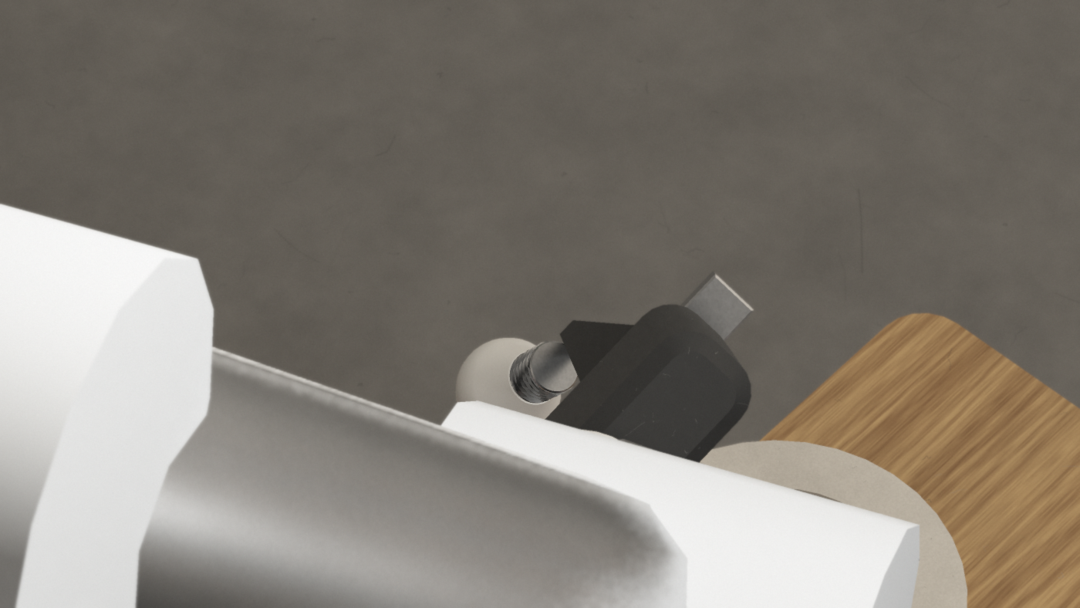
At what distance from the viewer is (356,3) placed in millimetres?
2625

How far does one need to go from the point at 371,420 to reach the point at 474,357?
1.371ft

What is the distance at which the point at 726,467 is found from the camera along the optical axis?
1479 millimetres

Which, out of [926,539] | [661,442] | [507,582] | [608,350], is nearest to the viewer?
[507,582]

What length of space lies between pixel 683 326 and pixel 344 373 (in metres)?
1.412

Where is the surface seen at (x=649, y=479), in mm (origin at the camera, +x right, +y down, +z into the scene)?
(21, 33, 899)

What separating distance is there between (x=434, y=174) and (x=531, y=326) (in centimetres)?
11.3

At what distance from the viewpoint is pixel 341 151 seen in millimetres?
2561

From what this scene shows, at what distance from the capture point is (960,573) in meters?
1.455

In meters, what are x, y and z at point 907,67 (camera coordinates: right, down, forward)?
(0.198, -0.128, 2.600)

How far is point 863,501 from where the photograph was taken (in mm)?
1471

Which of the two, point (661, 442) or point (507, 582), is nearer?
point (507, 582)

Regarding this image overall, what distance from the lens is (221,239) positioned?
252.4 cm

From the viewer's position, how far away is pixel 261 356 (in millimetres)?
2477

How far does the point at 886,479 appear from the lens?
1.477m

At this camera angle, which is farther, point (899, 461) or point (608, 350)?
point (899, 461)

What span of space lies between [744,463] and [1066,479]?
119mm

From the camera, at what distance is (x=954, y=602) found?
4.753 feet

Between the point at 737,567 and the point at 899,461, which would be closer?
the point at 737,567

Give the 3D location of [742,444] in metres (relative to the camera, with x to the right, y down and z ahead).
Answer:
(0.062, 0.043, 1.484)

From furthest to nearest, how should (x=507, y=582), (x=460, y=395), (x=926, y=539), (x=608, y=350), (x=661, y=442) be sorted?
(x=926, y=539) > (x=460, y=395) > (x=608, y=350) > (x=661, y=442) > (x=507, y=582)

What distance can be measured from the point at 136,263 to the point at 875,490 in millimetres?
777

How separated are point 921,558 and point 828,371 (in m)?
1.016
